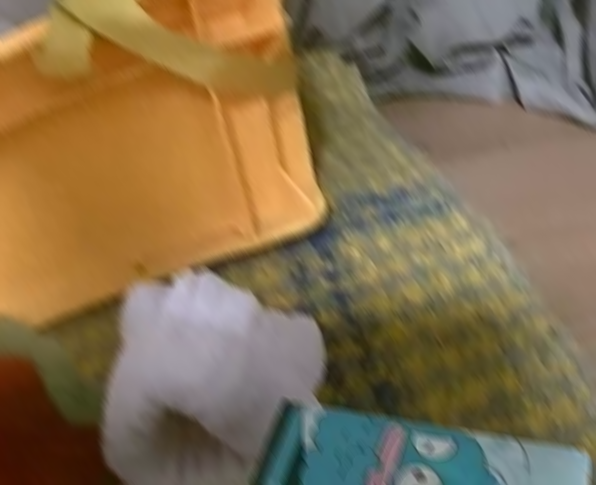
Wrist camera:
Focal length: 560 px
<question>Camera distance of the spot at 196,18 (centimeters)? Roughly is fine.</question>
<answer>21cm</answer>
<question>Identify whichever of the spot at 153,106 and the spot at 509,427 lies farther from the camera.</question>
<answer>the spot at 153,106</answer>
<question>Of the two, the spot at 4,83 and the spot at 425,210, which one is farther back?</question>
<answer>the spot at 425,210</answer>
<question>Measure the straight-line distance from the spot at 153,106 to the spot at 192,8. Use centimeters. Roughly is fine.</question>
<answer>5cm</answer>
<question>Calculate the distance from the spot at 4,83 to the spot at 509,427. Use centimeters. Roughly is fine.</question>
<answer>24cm</answer>
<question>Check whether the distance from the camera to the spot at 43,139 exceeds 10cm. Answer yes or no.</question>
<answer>yes</answer>
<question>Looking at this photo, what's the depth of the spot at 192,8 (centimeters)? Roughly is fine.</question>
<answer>21cm</answer>
